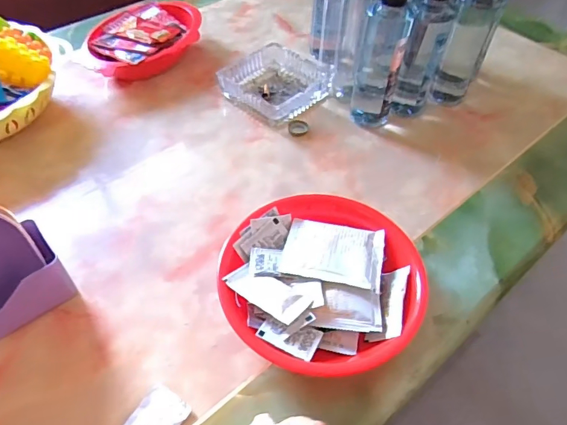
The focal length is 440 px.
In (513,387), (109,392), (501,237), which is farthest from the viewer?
(513,387)

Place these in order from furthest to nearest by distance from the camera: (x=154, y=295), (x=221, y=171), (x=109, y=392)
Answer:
(x=221, y=171)
(x=154, y=295)
(x=109, y=392)

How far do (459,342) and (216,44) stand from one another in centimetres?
56.8

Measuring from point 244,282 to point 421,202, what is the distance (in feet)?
0.793

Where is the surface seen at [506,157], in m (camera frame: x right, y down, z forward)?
(0.289, -0.070, 0.573)

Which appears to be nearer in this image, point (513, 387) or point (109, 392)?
point (109, 392)

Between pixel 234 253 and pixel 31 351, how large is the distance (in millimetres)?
205

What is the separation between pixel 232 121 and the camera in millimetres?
606

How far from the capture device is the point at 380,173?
55.1 centimetres

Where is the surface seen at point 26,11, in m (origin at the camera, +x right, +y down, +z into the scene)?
(-0.618, -0.481, 1.069)

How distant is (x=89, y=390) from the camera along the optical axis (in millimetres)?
372

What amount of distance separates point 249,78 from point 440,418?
70.4 cm

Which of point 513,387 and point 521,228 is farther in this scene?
point 513,387

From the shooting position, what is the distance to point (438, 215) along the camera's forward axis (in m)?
0.507

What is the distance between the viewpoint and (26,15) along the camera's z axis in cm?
107.3

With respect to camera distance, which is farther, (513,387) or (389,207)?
(513,387)

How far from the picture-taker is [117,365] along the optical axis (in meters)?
0.387

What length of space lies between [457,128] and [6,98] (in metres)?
0.579

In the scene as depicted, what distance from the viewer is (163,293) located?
0.436m

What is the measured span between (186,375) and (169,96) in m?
0.417

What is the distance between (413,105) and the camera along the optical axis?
1.971 feet

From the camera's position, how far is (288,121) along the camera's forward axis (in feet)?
1.961

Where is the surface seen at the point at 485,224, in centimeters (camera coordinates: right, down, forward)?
(22.9, 1.4, 49.9)
